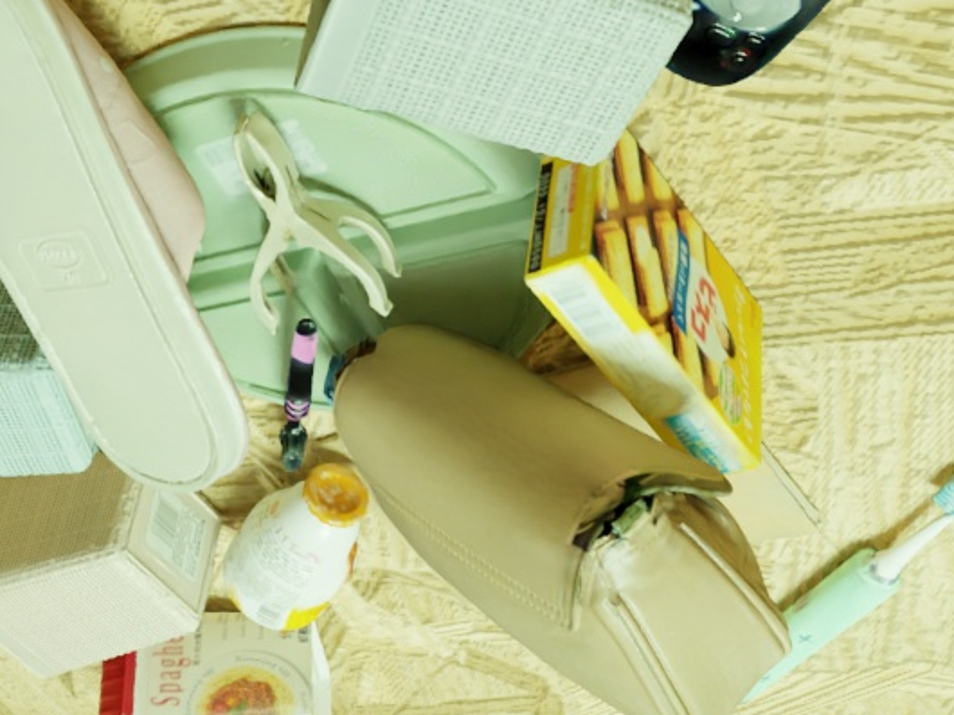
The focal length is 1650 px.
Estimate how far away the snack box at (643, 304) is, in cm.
66.8
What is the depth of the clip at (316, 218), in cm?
67.7
